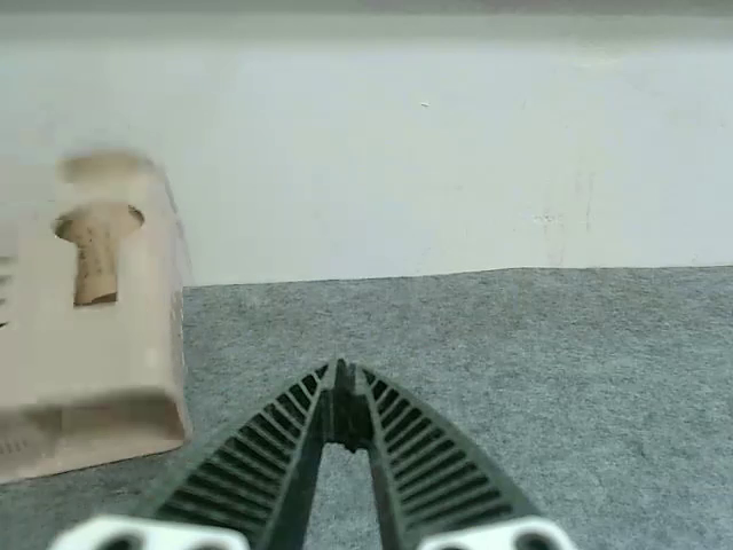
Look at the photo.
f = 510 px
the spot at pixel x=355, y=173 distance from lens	447 millimetres.
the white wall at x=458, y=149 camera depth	445 millimetres.
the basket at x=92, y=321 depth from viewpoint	286 millimetres.
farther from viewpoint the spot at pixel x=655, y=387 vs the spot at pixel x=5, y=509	The spot at pixel x=655, y=387.
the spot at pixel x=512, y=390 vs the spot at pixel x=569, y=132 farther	The spot at pixel x=569, y=132.
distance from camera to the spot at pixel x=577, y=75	428 millimetres.
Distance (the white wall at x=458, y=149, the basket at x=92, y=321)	308 millimetres.
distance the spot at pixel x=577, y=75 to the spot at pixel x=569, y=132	46 millimetres.
